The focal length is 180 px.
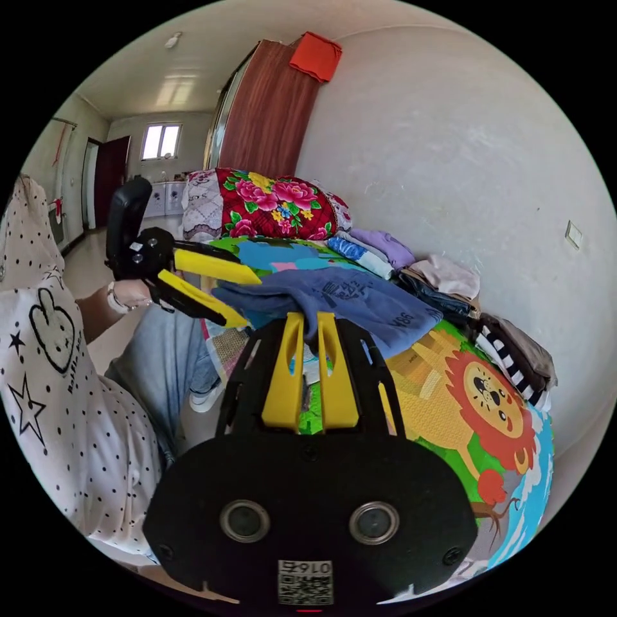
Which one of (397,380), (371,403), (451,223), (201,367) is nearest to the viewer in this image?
(371,403)

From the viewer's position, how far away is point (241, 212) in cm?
65.5

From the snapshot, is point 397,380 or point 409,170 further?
point 409,170

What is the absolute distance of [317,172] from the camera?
1.208 m

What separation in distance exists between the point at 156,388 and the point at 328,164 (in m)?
1.624

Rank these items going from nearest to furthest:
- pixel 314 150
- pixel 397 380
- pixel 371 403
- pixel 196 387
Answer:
pixel 371 403, pixel 397 380, pixel 196 387, pixel 314 150

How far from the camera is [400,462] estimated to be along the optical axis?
0.131ft

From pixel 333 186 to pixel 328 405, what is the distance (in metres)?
1.480

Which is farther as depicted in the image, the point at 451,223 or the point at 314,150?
the point at 314,150

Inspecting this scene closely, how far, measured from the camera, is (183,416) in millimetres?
582

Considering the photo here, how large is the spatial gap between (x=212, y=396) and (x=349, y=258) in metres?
0.847

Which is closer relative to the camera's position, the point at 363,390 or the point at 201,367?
the point at 363,390

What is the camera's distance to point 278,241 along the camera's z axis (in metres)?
0.755

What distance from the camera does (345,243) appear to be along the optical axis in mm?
817

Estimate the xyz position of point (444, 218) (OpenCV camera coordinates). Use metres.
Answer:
(0.694, -0.494, 0.696)

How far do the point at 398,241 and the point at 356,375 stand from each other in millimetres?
1057

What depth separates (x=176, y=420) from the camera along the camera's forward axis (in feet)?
1.061

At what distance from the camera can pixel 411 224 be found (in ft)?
2.775

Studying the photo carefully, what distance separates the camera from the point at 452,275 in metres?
0.604

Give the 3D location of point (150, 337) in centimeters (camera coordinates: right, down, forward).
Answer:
(-36.0, 5.0, 31.5)

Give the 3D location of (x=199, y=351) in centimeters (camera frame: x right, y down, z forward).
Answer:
(-29.9, 10.1, 43.7)

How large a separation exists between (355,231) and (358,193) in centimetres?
43.2

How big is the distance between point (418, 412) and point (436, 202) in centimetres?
100.5
